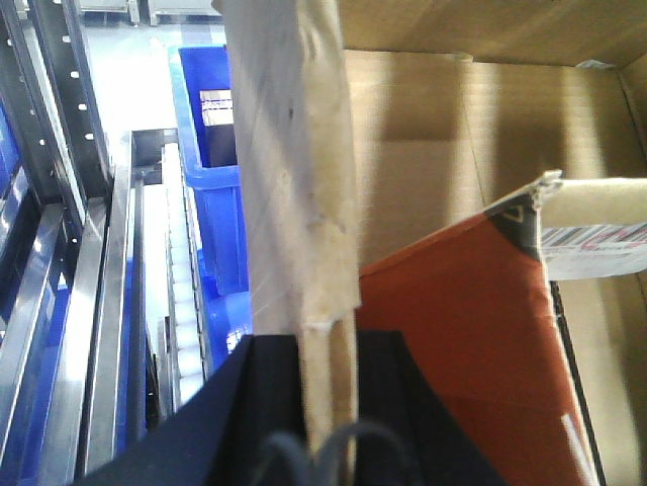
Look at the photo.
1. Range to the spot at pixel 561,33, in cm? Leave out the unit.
32.3
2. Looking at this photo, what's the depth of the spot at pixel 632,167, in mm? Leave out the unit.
358
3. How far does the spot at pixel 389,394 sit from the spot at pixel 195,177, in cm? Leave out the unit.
48.0
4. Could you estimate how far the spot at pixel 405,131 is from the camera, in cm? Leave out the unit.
32.3
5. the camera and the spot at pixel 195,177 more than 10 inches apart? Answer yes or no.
Yes
